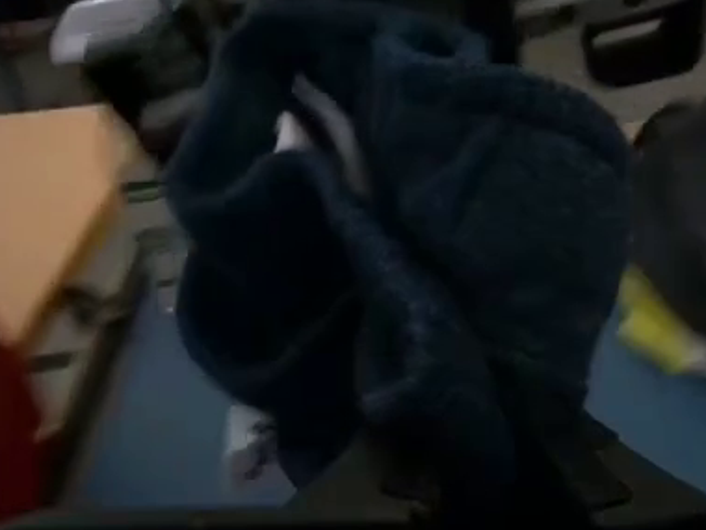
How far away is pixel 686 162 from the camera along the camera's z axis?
1.605ft

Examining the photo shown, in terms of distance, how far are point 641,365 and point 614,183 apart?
0.45 m

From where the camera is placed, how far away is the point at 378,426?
0.08m

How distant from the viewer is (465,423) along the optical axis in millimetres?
77

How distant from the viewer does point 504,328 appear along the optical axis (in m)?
0.09

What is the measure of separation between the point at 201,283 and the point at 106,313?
1.769ft

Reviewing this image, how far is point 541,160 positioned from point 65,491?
495 mm

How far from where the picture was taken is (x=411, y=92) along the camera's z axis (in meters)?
0.09

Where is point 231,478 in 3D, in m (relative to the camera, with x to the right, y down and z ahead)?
(-0.089, 0.160, 0.458)

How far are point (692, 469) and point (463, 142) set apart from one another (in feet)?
1.36

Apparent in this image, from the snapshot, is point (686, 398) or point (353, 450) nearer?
point (353, 450)

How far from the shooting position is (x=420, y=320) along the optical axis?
84mm

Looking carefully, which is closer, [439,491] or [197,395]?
[439,491]

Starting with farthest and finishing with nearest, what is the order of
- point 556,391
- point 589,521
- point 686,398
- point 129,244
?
point 129,244 > point 686,398 > point 556,391 > point 589,521

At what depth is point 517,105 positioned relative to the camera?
0.292 feet

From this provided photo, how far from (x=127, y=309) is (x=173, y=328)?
0.195ft

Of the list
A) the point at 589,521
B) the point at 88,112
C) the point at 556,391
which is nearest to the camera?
the point at 589,521

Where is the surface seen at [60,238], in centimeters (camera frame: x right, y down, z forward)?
(-31.2, -2.7, 69.4)

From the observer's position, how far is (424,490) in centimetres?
6.1

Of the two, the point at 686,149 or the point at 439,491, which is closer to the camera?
the point at 439,491

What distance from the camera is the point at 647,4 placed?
0.570 ft

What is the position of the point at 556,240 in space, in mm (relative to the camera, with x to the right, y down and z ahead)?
(31, -4, 89)

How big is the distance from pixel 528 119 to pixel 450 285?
2.8cm
